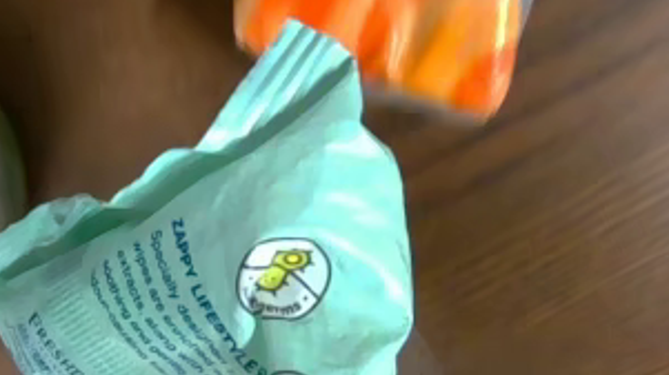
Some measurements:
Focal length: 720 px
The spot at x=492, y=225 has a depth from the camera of 16.3 cm.
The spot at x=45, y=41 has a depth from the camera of 15.7 cm.
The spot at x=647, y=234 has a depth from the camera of 16.3 cm.
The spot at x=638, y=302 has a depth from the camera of 16.6 cm.
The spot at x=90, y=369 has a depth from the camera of 9.5 cm.
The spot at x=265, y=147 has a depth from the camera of 8.4 cm.
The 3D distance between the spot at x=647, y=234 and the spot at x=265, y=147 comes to 11.3 cm.
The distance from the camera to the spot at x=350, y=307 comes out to 7.9 cm.
